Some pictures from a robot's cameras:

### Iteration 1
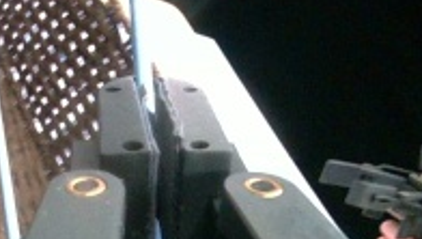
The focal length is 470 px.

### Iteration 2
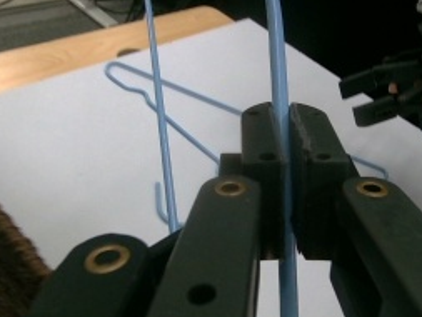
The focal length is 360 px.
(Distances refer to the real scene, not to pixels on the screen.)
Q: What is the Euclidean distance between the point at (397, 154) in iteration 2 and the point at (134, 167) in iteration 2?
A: Straight line: 358 mm.
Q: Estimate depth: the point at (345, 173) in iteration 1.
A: The camera is 524 mm from the point at (345, 173) in iteration 1.
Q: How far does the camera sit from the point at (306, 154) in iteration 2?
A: Approximately 88 mm.
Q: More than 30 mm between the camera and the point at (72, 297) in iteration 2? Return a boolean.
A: True
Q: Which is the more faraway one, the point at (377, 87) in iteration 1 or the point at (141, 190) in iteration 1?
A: The point at (377, 87) in iteration 1, it's more distant.
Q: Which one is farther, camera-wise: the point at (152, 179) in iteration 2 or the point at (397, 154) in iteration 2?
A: The point at (397, 154) in iteration 2 lies farther out.
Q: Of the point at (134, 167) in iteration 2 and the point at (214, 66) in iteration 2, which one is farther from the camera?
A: The point at (214, 66) in iteration 2 is farther.
